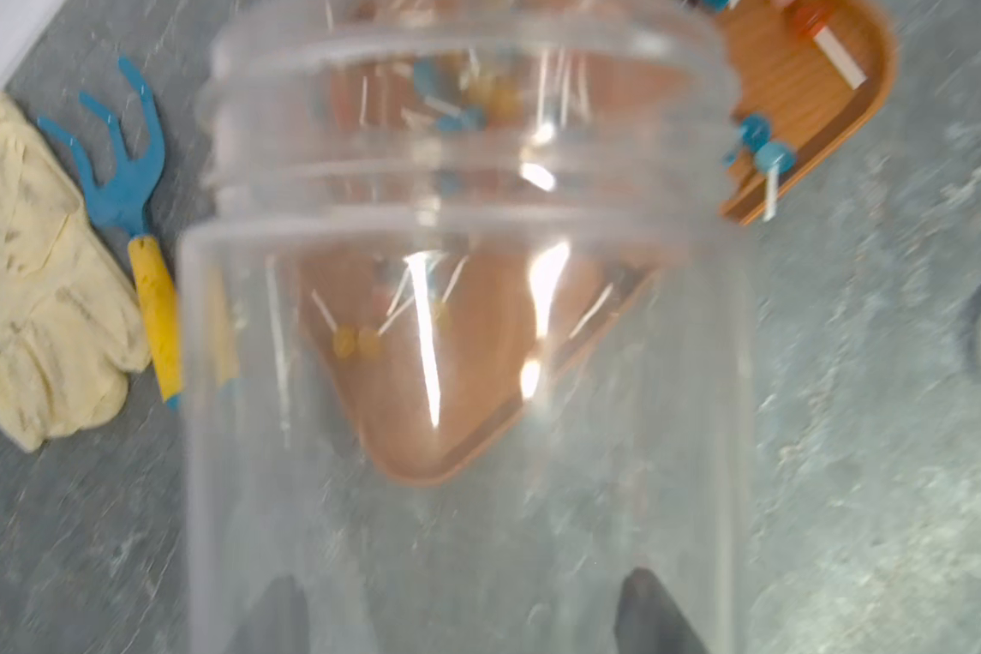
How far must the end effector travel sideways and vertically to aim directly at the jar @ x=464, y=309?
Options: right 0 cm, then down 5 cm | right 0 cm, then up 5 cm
right 0 cm, then up 5 cm
